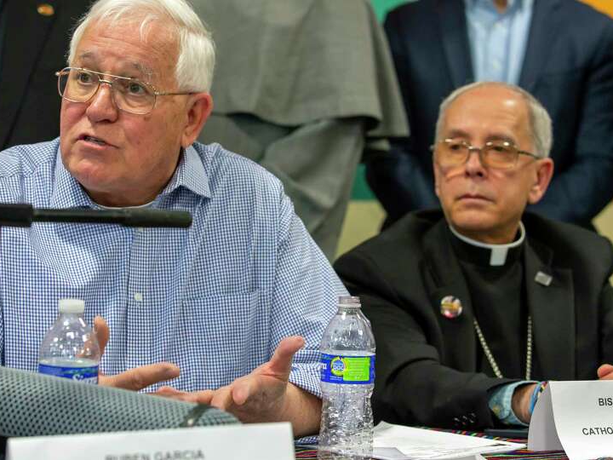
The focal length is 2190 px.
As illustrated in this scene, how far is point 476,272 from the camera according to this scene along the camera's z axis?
7067 mm

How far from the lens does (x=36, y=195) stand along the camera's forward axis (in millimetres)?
5389

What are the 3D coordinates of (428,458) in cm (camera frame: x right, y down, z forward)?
(23, 44, 420)

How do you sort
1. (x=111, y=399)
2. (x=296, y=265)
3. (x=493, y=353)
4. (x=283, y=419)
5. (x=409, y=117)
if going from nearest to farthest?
(x=111, y=399) < (x=283, y=419) < (x=296, y=265) < (x=493, y=353) < (x=409, y=117)

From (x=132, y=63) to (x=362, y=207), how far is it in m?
4.64

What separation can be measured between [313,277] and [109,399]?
249 cm

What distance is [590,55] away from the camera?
29.0 ft

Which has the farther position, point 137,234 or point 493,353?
point 493,353

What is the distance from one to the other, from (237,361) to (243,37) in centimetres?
258

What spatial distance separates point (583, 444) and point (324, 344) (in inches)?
31.4

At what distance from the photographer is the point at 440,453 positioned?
14.2 feet

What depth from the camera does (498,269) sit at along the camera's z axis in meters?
7.10

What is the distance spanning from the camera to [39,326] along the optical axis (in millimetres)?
5023

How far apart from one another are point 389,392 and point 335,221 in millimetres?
2001

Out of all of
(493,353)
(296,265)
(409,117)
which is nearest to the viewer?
(296,265)

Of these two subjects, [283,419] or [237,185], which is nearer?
[283,419]

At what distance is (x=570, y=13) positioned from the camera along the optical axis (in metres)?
9.02

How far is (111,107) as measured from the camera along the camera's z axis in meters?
5.29

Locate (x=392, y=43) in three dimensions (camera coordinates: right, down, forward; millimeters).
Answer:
(355, -765, 9027)

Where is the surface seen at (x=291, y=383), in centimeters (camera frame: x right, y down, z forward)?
(-3, 35, 504)

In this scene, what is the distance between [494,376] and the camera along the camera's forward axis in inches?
263

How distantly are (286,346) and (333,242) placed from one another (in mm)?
3703

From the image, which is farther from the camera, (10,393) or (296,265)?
(296,265)
